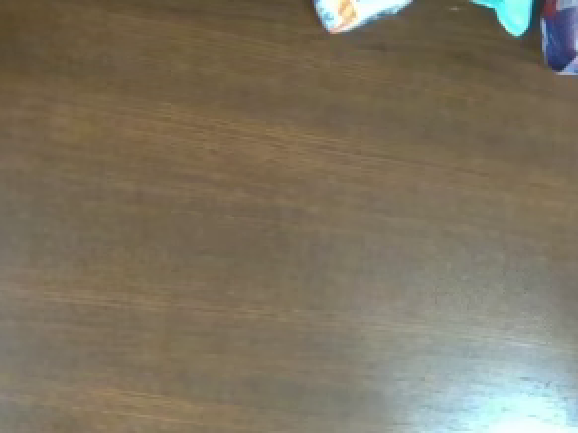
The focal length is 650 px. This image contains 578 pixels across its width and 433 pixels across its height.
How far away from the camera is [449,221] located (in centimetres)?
40.0

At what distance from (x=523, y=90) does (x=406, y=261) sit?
12.8 centimetres

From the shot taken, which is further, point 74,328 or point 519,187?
point 519,187

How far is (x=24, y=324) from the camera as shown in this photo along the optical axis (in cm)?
37.1

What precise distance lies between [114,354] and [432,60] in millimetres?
257

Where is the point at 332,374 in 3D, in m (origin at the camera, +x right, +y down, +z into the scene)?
(0.027, 0.098, 0.400)

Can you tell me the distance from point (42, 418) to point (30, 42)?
0.215 metres

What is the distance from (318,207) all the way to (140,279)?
11.3cm

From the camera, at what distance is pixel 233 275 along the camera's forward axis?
15.16 inches

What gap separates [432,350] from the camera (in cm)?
40.8

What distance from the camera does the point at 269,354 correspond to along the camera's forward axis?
1.290ft

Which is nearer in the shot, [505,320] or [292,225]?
[292,225]

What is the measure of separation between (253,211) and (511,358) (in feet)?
0.637

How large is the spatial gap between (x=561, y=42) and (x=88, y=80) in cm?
26.7

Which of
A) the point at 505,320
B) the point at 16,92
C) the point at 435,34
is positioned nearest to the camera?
the point at 16,92

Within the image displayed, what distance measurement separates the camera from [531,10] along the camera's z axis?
39.3 cm

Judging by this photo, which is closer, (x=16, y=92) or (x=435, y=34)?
(x=16, y=92)

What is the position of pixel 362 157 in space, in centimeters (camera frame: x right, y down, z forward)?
(4.4, -3.5, 38.8)

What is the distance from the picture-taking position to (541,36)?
396 mm

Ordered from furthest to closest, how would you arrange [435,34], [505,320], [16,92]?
1. [505,320]
2. [435,34]
3. [16,92]

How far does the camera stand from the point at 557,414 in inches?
16.73

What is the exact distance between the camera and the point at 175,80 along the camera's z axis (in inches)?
14.48

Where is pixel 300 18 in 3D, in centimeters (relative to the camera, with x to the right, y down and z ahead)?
(0.7, -11.4, 37.4)
